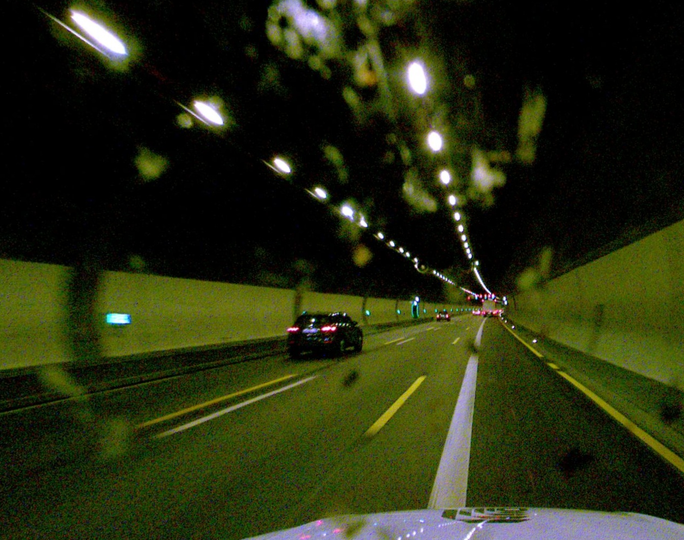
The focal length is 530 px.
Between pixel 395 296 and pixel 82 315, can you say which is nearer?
pixel 82 315

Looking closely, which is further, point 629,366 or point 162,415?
point 629,366

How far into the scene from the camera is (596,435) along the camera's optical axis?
5732mm

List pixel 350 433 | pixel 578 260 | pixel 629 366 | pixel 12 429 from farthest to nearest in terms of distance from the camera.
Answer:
pixel 578 260, pixel 629 366, pixel 12 429, pixel 350 433

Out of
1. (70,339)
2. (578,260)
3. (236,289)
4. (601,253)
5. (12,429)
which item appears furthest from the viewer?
(236,289)

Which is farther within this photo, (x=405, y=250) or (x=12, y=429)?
(x=405, y=250)

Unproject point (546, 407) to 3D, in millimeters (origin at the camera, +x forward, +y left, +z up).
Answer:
(7528, -3160, -2094)

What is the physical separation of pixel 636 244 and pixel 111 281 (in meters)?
17.6

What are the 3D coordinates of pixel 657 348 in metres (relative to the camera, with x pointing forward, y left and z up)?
(9.49, -6.42, -1.55)

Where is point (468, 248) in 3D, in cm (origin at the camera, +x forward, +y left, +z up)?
(5196, -1301, 217)

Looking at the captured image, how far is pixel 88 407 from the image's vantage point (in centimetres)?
1003

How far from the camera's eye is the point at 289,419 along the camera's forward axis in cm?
791

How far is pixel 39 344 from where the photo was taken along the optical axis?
18164 millimetres

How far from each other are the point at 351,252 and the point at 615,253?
100ft

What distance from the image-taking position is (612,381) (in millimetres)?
9309

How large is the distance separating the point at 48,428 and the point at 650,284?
10.9 meters

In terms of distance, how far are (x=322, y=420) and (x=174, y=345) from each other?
1784 cm

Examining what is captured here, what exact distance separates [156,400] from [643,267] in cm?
1022

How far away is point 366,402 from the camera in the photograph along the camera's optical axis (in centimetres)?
893

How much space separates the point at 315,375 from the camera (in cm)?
1341

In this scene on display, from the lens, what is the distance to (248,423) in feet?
25.6

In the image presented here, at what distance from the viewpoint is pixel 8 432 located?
27.0ft

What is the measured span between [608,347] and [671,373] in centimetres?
511
